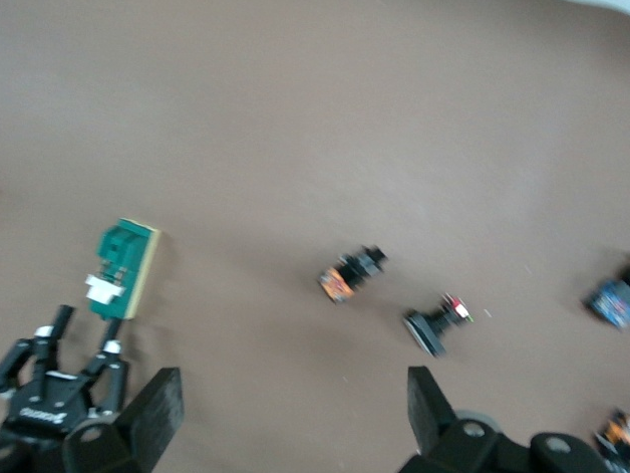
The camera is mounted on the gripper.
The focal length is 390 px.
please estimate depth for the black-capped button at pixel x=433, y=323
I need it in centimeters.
Roughly 42.6 centimeters.

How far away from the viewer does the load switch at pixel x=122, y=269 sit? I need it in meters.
0.457 meters, roughly.

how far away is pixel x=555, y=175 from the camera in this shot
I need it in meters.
0.425 meters or so.

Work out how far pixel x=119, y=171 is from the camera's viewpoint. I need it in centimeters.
About 49.4 centimeters from the camera.

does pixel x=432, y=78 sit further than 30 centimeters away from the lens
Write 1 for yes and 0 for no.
1

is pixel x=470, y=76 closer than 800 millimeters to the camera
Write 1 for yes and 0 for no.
1

